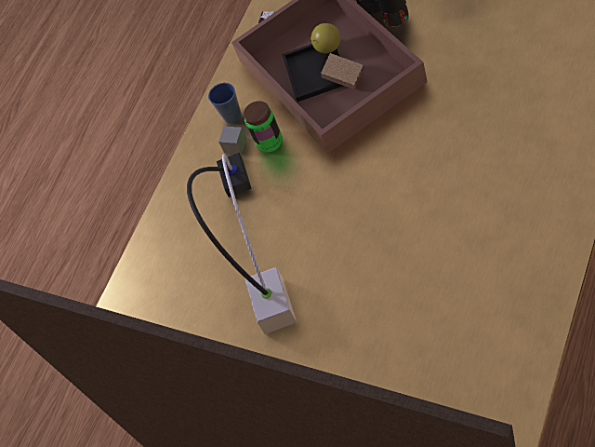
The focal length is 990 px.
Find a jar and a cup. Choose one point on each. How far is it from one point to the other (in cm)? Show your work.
Jar: pixel (262, 126), depth ≈ 229.3 cm
Cup: pixel (225, 101), depth ≈ 245.7 cm
Offset in the image plane ≈ 12.4 cm
Depth offset = 245.7 - 229.3 = 16.4 cm
Distance = sqrt(offset in the image plane^2 + depth offset^2) = sqrt(12.4^2 + 16.4^2) = 20.6 cm
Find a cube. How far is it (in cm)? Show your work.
Location: (232, 140)
Opposite edges: (231, 153), (233, 127)
Size in pixels = sqrt((233 - 231)^2 + (153 - 127)^2) = 26 px
Physical size ≈ 6.3 cm
Depth = focal length * physical size / size in pixels = 990 * 6.3 / 26 = 239.9 cm
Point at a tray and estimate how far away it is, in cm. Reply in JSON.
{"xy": [308, 72], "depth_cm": 247.5}
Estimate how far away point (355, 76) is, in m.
2.39
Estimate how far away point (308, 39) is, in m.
2.54
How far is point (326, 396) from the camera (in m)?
1.59
